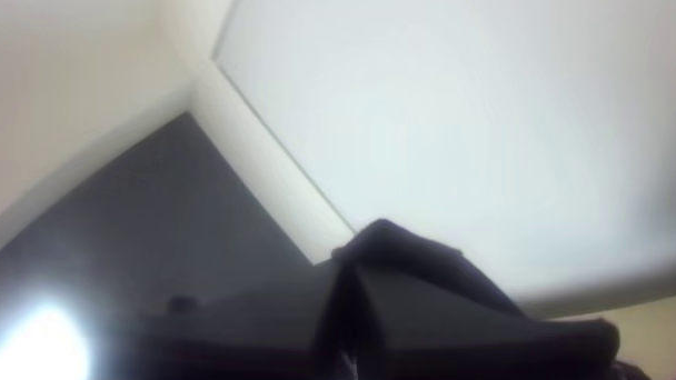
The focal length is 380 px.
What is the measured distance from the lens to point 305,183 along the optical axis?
1.522 m

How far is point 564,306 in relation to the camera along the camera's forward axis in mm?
974

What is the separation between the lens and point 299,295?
0.065 m

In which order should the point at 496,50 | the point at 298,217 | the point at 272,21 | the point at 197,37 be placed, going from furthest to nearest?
the point at 298,217
the point at 197,37
the point at 272,21
the point at 496,50

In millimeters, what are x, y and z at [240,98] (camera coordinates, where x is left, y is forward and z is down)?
(381, 1428, -354)

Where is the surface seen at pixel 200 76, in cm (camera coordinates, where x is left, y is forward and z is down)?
(59.7, 152.4, -48.4)

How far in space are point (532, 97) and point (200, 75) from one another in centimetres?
132.3

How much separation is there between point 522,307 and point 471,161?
0.566 m

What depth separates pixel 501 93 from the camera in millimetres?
734

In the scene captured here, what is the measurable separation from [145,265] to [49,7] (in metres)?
1.187

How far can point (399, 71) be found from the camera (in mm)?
880

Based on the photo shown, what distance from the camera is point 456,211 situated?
104.9 cm

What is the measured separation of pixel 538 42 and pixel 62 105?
5.469 feet

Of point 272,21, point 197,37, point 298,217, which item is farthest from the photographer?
point 298,217

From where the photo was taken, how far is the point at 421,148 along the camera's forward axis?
3.259 ft

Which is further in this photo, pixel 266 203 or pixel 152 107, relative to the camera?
pixel 266 203

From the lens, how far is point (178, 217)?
1732mm

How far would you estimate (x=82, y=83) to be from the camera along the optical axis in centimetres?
131.5

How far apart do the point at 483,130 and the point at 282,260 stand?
4.513 feet

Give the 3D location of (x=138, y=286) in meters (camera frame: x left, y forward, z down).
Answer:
(0.924, 1.563, 0.456)

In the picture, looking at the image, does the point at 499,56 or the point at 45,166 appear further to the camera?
the point at 45,166

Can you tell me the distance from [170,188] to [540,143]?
1.607 meters

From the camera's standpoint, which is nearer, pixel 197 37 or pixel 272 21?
pixel 272 21
